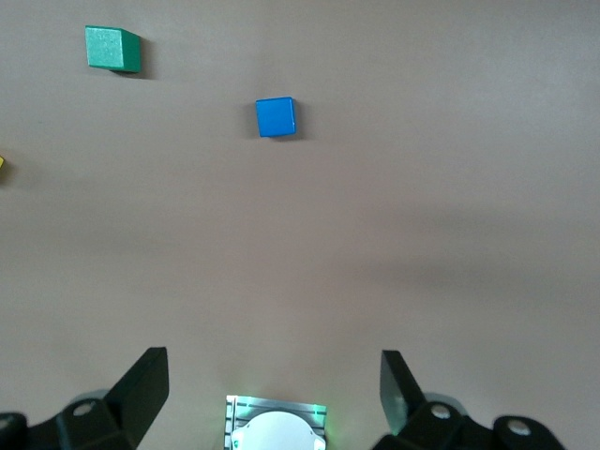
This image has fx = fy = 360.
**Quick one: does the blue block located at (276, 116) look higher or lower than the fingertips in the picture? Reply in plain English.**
In the picture, the blue block located at (276, 116) appears higher than the fingertips.

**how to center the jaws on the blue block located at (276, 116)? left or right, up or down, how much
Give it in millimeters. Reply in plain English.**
The offset is 22 millimeters to the left and 170 millimeters up.

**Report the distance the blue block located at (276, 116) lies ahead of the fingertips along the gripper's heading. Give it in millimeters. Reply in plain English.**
It's 353 millimeters.

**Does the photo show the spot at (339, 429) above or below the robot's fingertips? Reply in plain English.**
The spot at (339, 429) appears below the robot's fingertips in the photo.

